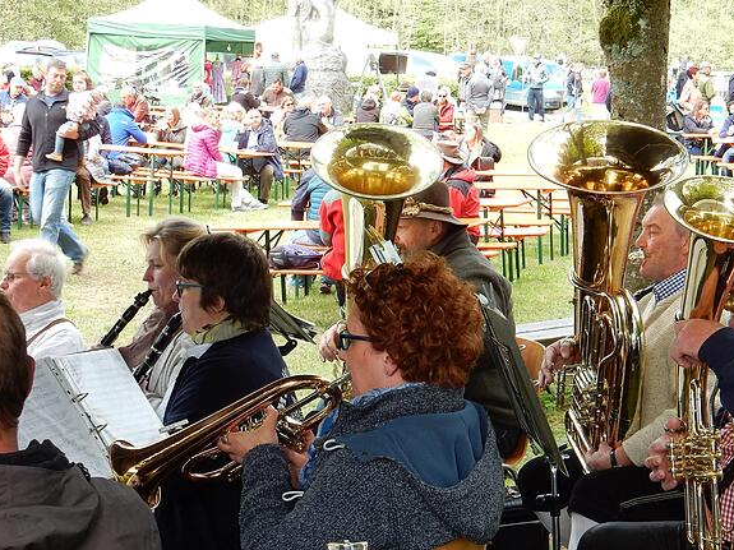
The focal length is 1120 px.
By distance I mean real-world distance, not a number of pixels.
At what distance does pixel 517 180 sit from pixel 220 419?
37.6 feet

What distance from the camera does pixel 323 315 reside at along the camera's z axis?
8.47 meters

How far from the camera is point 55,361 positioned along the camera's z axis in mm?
2924

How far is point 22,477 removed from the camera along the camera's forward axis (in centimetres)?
192

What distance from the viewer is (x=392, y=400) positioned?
2.39 meters

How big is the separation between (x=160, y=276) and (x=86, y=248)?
6.68 meters

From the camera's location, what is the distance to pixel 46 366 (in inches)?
113

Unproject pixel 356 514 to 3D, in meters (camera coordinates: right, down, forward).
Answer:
(-0.02, 0.48, 2.25)

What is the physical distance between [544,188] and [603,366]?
9061 millimetres

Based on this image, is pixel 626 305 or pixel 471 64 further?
pixel 471 64

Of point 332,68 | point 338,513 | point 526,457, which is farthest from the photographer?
point 332,68

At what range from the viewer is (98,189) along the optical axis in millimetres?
13767

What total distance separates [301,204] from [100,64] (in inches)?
586

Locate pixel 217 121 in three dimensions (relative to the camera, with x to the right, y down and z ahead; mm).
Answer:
(-2095, -2149, 15789)

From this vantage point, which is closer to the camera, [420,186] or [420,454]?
[420,454]

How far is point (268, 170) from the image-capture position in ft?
48.8

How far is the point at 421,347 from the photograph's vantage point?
7.95 feet

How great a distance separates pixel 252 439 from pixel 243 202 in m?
11.7

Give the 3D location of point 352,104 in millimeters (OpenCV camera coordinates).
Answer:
(-303, -3693, 24257)

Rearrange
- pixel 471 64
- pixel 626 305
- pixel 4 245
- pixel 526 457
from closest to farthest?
pixel 626 305 → pixel 526 457 → pixel 4 245 → pixel 471 64

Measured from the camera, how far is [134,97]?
16942 millimetres

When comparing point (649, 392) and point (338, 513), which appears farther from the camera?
point (649, 392)

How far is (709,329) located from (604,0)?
11.7ft
